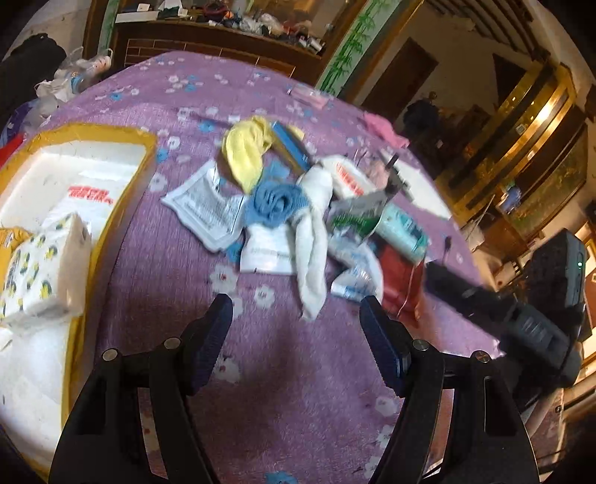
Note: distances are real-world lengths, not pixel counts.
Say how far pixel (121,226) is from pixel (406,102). 4903 mm
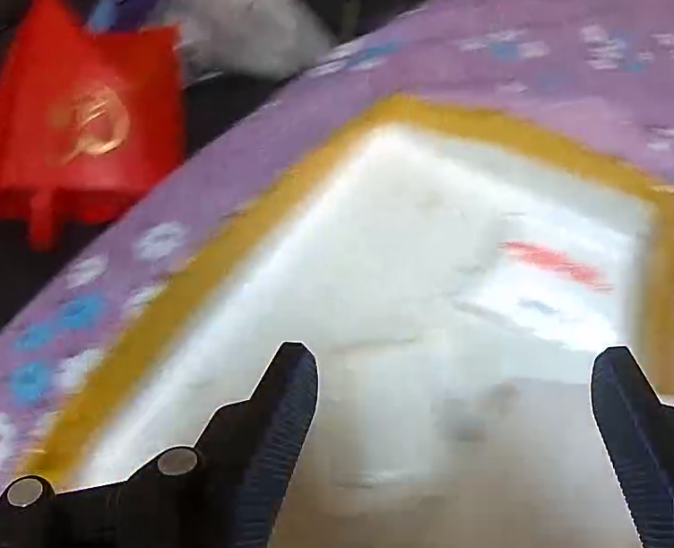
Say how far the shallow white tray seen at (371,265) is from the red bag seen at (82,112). 525 mm
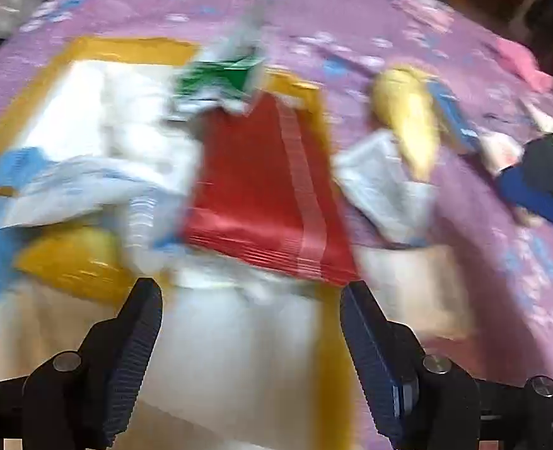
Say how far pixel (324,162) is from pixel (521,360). 218 mm
